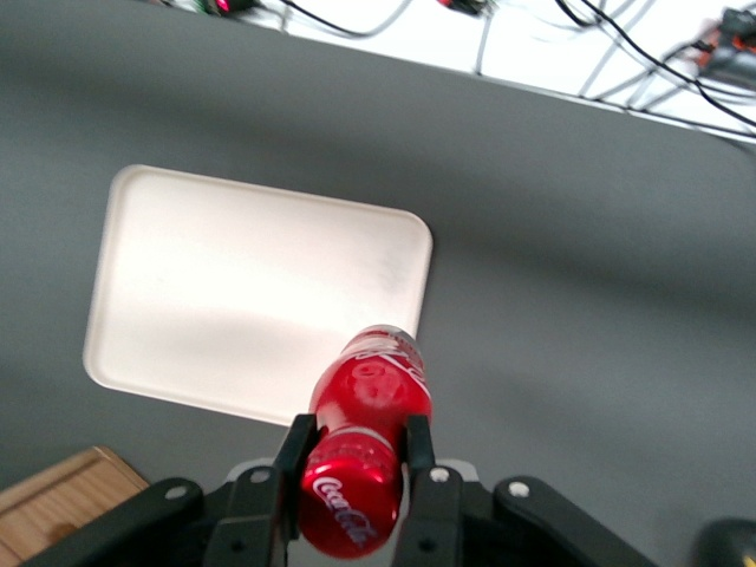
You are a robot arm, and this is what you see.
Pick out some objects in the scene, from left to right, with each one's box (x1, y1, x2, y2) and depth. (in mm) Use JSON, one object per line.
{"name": "brown wooden box", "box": [0, 447, 148, 567], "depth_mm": 464}
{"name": "white rectangular tray", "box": [84, 165, 432, 424], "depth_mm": 537}

